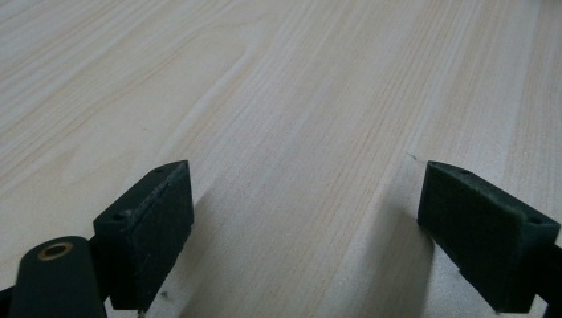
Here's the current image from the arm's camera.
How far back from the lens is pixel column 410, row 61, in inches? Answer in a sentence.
Pixel column 410, row 61 is at a depth of 5.5 inches.
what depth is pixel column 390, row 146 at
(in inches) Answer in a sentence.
Pixel column 390, row 146 appears at a camera distance of 4.6 inches.
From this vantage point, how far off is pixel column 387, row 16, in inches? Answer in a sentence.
From the viewpoint of this photo, pixel column 387, row 16 is 6.1 inches away.
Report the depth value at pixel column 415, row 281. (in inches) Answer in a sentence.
Pixel column 415, row 281 sits 3.7 inches from the camera.
